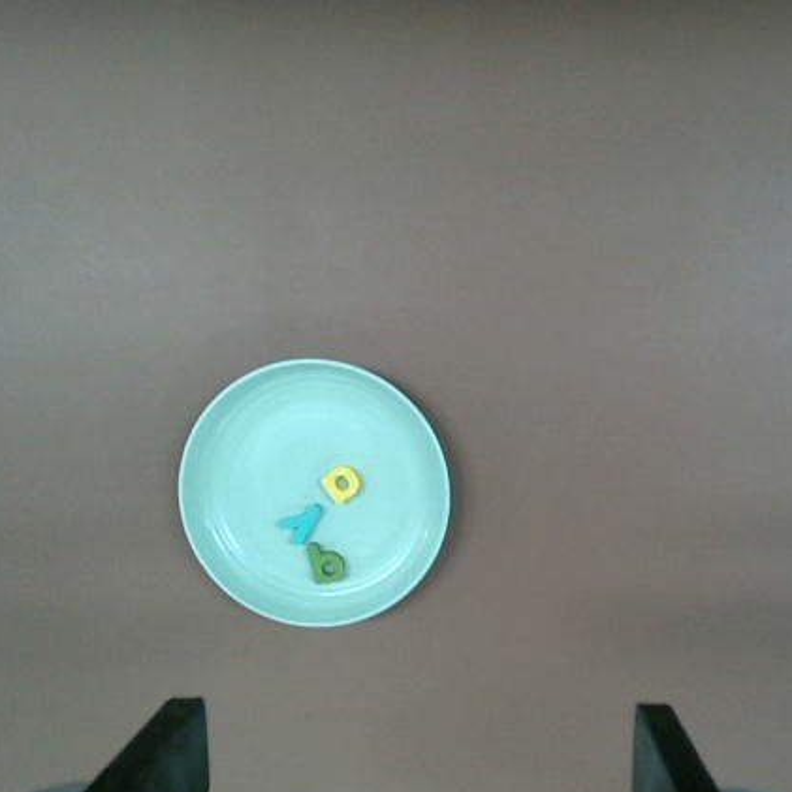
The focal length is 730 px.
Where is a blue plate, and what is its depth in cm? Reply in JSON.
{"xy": [292, 422], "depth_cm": 54.3}
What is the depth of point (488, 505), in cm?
55.5
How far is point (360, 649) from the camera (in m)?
0.572
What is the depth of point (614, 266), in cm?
53.2
